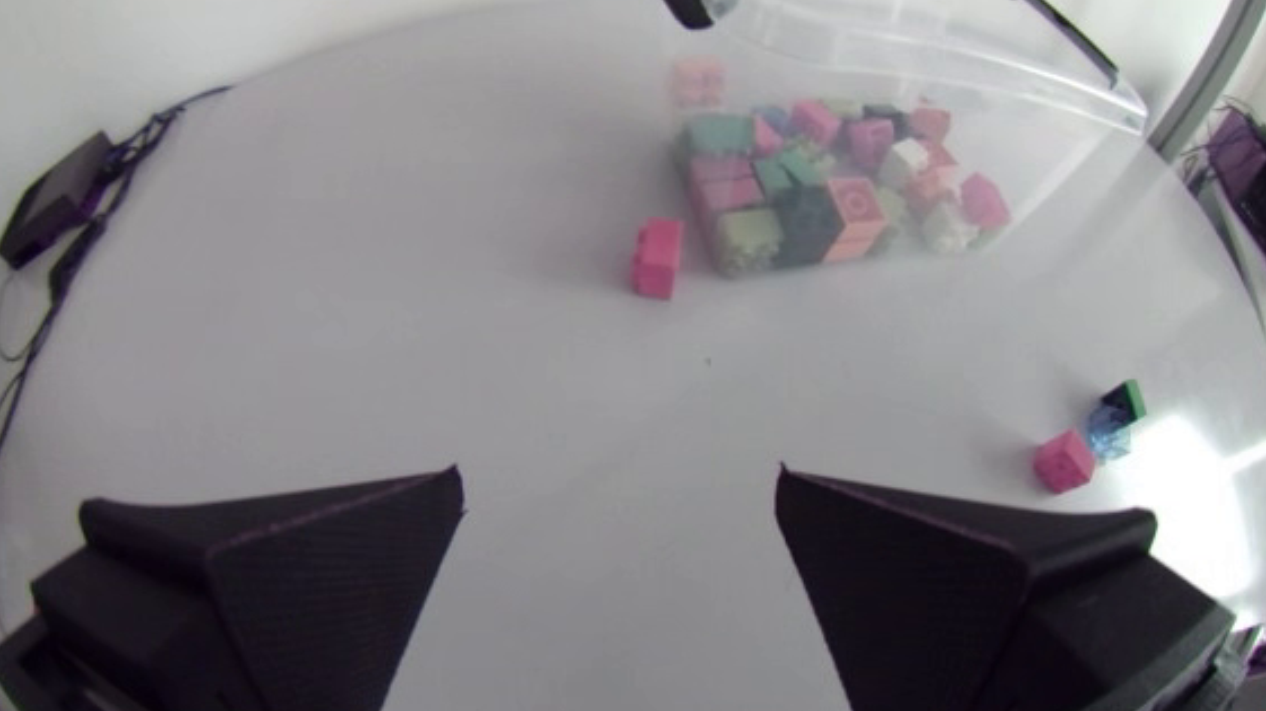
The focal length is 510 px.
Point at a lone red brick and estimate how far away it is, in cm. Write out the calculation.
Location: (655, 258)
Edges: (649, 296), (662, 218)
Span in the image = sqrt((662 - 649)^2 + (296 - 218)^2) = 79 px
True span: about 4.3 cm
Distance = focal length * true span / span in the image = 510 * 4.3 / 79 = 27.8 cm
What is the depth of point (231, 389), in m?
0.256
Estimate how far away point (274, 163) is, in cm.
34.8
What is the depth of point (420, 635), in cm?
20.2
